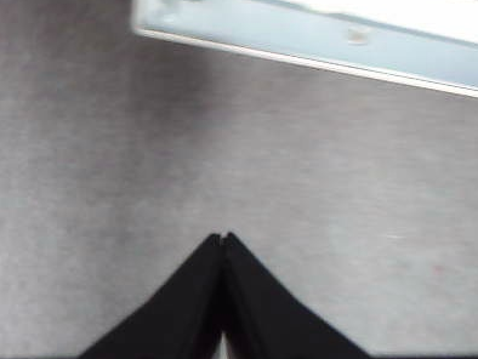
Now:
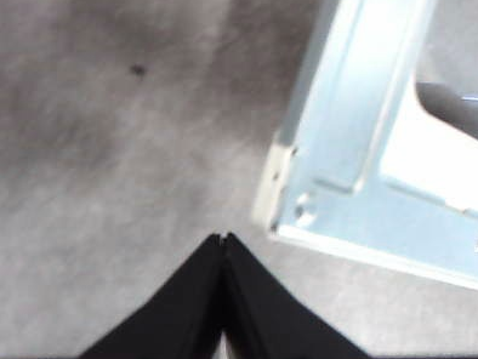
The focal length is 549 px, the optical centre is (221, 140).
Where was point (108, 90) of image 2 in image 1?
out of view
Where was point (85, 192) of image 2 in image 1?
[58, 54]
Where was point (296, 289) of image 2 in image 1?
[251, 121]
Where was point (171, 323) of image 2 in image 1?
on the gripper
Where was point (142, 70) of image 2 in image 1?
out of view
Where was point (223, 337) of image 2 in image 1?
on the gripper
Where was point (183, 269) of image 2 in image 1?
on the gripper
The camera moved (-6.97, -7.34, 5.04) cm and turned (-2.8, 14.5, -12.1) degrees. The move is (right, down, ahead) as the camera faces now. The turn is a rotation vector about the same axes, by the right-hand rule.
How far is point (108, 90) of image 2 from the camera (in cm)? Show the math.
Same point in image 1: out of view, so can't triangulate
Depth by eye ≈ 13.6 cm
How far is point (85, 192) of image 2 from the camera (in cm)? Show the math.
Same point in image 1: (58, 54)
Lens distortion: small
Corrected for the turn = (58, 54) rotated by (2.8, -14.5, 12.1) degrees = (-82, -37)
Shift in y = -37 - 192 = -229 px
Pixels from centre = -37 - 140 = -177 px
Depth = (focal length · move down - pixels from centre · move ahead) / shift = (549 · (-7.34) - (-177) · 5.04) / (-229) = (-4029.66 - (-892.08)) / (-229) = -3137.58 / (-229) = 13.7 cm
